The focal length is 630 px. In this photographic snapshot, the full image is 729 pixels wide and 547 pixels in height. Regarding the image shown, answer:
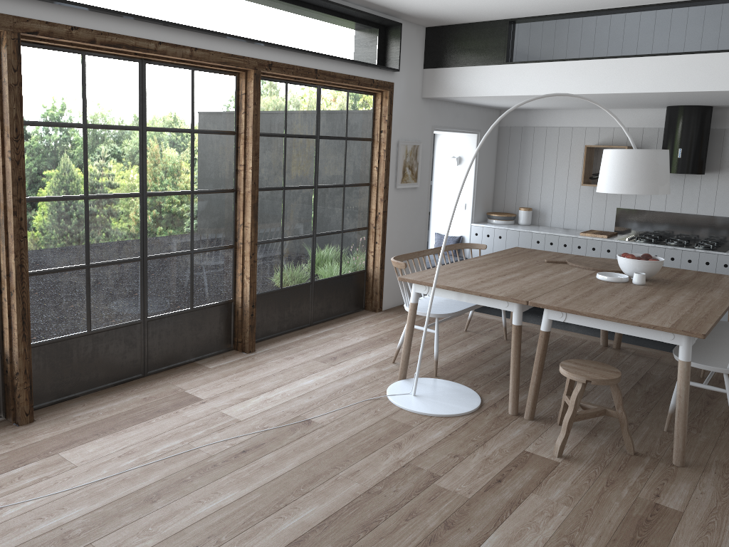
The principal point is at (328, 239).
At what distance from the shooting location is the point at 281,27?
496 centimetres

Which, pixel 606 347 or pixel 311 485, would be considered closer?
pixel 311 485

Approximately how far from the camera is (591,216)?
7.33 meters

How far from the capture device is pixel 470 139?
7.59 meters

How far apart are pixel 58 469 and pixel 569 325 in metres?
5.20

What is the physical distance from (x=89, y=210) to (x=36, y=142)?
0.52 metres

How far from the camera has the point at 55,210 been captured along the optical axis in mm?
3734

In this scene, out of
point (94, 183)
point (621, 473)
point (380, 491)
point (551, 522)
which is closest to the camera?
point (551, 522)

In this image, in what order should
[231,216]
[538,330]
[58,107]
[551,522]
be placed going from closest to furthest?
[551,522]
[58,107]
[231,216]
[538,330]

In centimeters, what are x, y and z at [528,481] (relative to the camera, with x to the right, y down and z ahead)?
(101, 122, 317)

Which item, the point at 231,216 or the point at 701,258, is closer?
the point at 231,216

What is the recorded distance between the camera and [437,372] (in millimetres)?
4677

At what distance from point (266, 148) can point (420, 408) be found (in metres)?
2.34

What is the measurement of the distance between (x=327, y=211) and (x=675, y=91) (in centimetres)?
300

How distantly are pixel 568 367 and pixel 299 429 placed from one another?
1570 mm

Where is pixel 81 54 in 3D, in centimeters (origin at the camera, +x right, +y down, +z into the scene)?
(-147, -110, 374)

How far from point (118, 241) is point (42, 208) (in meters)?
0.55

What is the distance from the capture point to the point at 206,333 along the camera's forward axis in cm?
477

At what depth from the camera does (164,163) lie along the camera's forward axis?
4287 mm

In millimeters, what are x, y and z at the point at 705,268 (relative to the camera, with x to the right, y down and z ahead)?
(3685, 284, 6137)

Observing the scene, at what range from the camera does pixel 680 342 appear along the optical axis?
11.0 ft

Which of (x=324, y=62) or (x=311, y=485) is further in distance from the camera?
(x=324, y=62)

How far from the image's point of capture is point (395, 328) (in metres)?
5.76
